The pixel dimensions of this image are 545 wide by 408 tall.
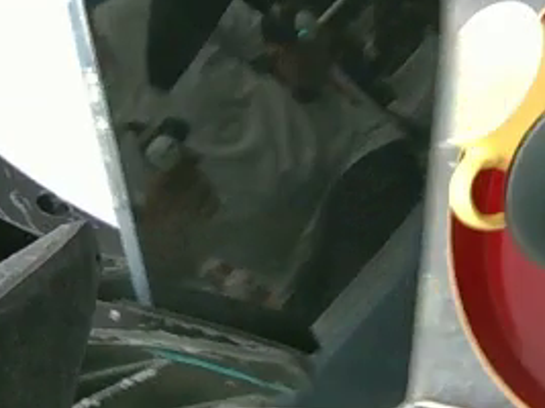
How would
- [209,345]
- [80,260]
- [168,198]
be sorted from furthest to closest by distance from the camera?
[209,345], [168,198], [80,260]

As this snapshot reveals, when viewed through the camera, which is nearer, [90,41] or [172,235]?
[90,41]

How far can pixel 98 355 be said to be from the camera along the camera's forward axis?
210mm

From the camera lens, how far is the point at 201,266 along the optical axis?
20.2cm

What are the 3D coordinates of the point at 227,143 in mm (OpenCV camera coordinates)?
(-9, -13, 172)

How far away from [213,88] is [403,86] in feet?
0.125

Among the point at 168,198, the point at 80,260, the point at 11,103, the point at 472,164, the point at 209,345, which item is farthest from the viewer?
the point at 11,103

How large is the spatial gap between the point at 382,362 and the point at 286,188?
61 mm

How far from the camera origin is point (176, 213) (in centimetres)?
19.0

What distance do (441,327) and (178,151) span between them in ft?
1.261

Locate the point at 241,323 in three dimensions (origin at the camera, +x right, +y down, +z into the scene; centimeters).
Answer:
(-0.8, 3.1, 21.5)

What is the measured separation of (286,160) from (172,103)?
2.7 centimetres

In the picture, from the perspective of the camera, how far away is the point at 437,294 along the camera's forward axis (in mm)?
539

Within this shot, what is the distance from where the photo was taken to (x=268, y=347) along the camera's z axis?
21.3 cm

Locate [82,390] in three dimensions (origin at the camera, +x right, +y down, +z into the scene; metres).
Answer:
(-0.049, 0.049, 0.219)

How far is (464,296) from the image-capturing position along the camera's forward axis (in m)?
0.483

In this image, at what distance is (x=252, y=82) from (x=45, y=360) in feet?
0.211

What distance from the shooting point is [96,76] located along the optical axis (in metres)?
0.163

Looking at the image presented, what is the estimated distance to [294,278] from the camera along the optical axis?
7.87 inches

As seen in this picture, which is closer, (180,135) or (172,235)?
(180,135)

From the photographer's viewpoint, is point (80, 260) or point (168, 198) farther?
point (168, 198)

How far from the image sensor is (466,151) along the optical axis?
0.414 m
